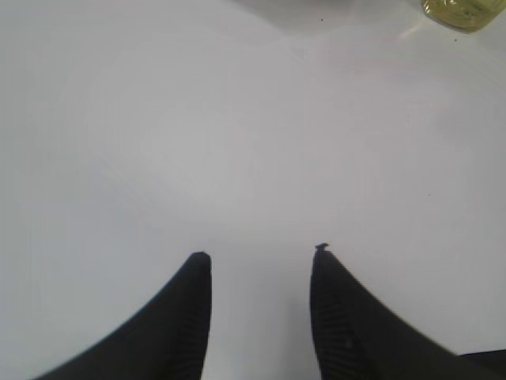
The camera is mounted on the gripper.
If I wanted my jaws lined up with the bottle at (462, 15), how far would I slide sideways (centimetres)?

right: 16.8 cm

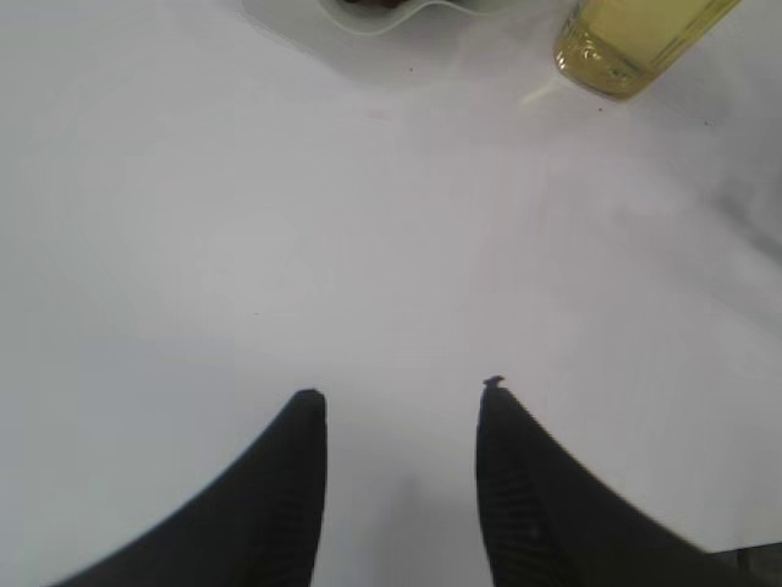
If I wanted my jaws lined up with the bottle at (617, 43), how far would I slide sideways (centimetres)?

right: 11.9 cm

